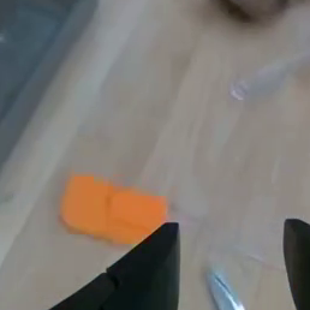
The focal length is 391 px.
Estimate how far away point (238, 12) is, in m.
0.301
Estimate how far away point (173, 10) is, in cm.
28.2
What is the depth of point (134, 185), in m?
0.232
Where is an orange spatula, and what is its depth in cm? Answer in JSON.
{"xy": [114, 209], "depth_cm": 22.0}
